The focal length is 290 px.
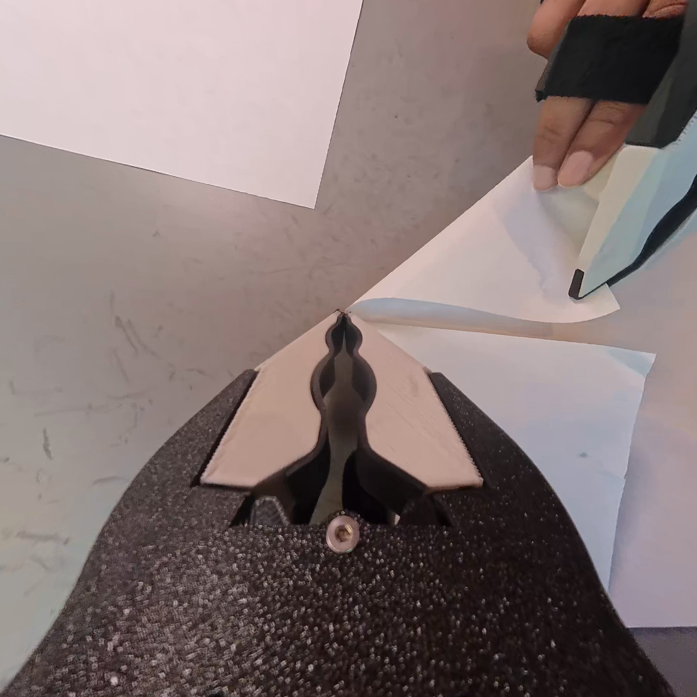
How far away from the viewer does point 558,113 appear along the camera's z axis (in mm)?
126

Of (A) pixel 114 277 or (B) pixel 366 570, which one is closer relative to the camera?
(B) pixel 366 570

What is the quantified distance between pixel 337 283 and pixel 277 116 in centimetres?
10.6

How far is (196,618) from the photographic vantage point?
4.2cm

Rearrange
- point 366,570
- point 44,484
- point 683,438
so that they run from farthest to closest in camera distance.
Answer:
point 683,438
point 44,484
point 366,570

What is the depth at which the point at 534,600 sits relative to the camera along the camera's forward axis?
4.4 centimetres

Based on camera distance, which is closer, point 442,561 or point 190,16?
point 442,561

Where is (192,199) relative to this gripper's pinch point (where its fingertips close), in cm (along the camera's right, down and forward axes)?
(-8.3, -6.5, 0.4)

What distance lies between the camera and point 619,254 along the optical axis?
0.128 meters

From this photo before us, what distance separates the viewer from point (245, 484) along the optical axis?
64mm

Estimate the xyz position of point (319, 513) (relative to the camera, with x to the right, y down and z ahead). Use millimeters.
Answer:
(-14, 78, 138)

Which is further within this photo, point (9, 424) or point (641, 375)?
point (641, 375)

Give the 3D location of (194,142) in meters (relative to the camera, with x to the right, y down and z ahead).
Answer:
(-0.085, -0.114, 0.161)

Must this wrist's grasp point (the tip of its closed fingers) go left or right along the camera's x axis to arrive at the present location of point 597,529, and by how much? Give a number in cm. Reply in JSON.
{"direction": "right", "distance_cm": 12.6}

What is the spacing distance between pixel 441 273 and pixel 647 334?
4.96 inches

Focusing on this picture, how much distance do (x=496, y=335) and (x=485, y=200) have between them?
79 millimetres

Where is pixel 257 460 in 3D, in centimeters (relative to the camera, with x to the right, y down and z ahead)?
(-2.1, 2.6, 6.9)

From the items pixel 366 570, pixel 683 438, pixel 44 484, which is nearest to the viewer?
pixel 366 570

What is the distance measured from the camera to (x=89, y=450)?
0.436 ft

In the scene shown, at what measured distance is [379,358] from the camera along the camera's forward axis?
4.09 inches

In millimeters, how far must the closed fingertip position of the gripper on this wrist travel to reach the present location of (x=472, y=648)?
127

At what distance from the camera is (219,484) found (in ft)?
0.210

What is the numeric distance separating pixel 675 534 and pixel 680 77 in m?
0.202

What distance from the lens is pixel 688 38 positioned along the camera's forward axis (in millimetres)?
87

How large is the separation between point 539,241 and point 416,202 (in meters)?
0.072

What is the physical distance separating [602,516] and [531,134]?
0.223 meters

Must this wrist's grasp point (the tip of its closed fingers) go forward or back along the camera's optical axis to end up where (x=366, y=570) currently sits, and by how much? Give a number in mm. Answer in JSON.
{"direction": "back", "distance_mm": 105}
